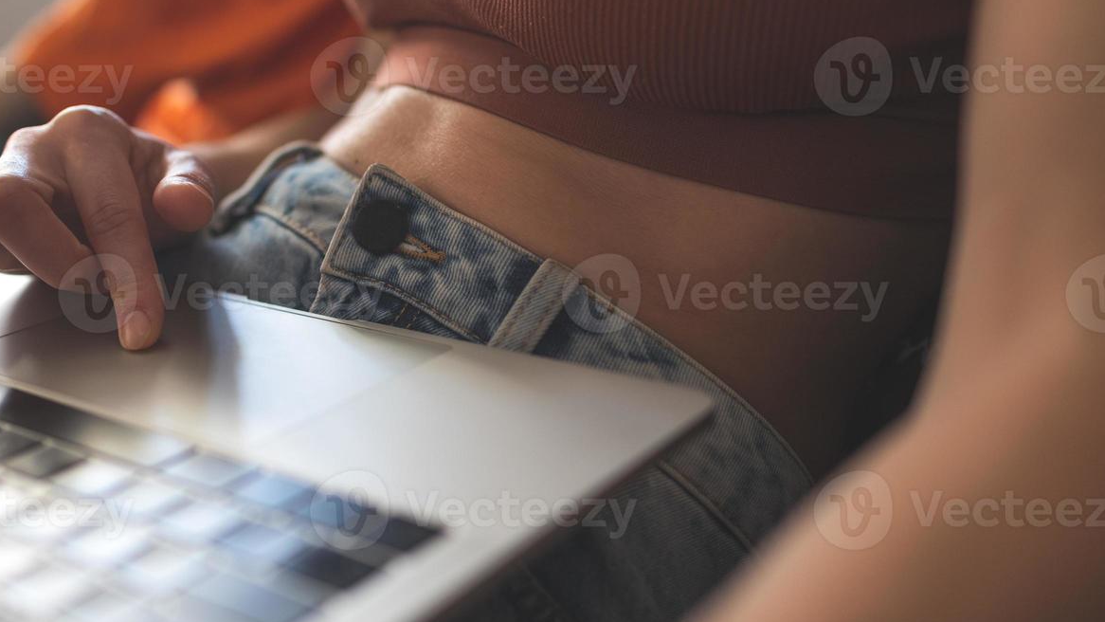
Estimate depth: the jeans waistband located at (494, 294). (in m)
0.45 meters

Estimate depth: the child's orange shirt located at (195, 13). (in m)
0.84 meters

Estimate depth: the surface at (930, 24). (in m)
0.44 meters

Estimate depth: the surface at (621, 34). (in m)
0.45 meters

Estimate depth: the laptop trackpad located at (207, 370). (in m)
0.41 meters

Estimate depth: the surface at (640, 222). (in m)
0.46 meters

